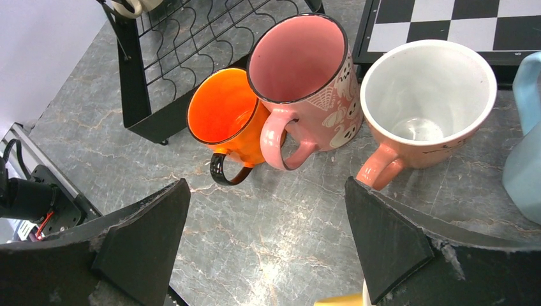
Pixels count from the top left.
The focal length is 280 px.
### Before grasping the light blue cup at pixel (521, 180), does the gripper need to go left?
No.

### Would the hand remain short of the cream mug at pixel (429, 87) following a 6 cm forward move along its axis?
Yes.

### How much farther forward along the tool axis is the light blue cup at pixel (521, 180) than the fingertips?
2.0 cm.

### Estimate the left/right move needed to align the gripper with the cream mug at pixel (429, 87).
13.7 cm to the right, approximately.

